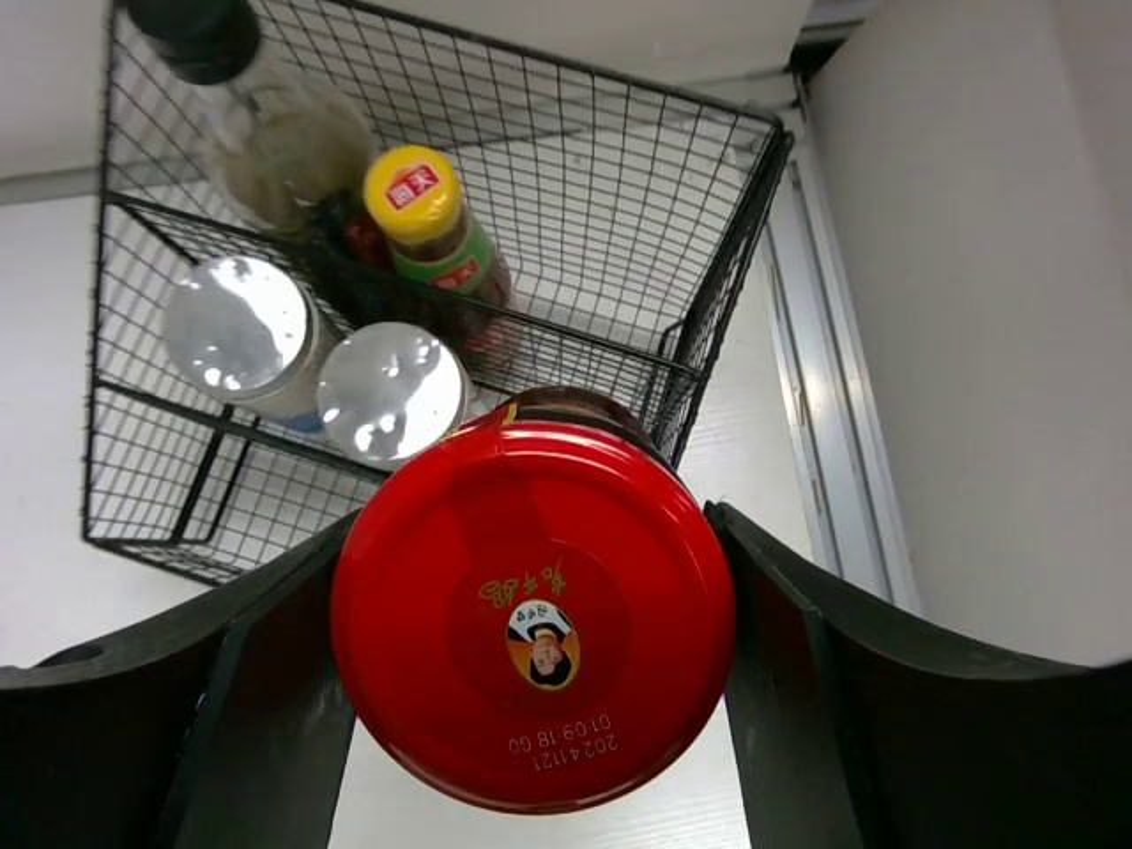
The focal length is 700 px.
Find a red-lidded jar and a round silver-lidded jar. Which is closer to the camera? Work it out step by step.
Red-lidded jar: pixel (536, 602), depth: about 10.5 cm
Round silver-lidded jar: pixel (395, 390), depth: about 27.0 cm
Comparison: 10.5 < 27.0
Closer to the camera: red-lidded jar
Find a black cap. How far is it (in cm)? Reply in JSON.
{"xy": [206, 39], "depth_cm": 18.9}
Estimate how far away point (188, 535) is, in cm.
44.3
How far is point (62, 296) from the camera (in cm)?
47.2
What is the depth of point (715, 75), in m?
0.516
